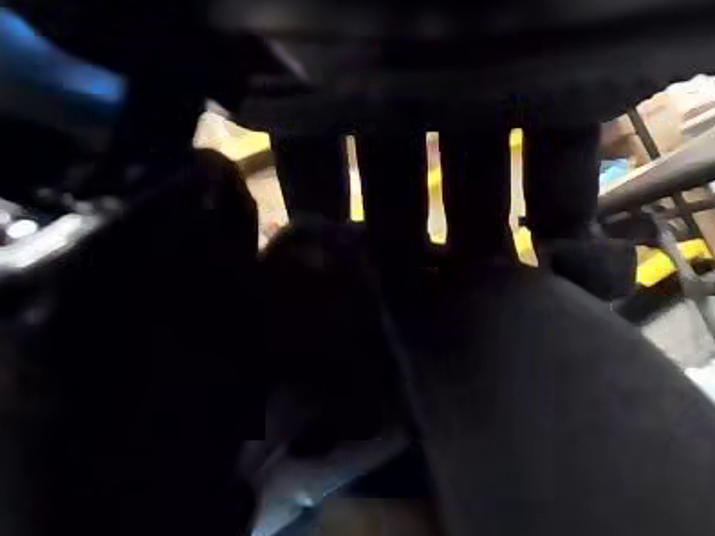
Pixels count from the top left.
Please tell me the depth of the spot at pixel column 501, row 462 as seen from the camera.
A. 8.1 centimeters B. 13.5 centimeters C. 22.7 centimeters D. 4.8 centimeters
D
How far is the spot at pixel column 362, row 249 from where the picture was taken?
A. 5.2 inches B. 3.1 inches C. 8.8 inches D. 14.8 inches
B
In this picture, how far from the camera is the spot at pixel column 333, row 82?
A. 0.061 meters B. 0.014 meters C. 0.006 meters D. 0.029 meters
A
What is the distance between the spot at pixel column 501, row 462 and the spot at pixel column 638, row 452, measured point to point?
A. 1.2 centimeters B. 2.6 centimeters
A
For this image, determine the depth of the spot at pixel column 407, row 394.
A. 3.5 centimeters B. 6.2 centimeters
B
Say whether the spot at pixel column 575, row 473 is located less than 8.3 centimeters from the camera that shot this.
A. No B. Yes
B
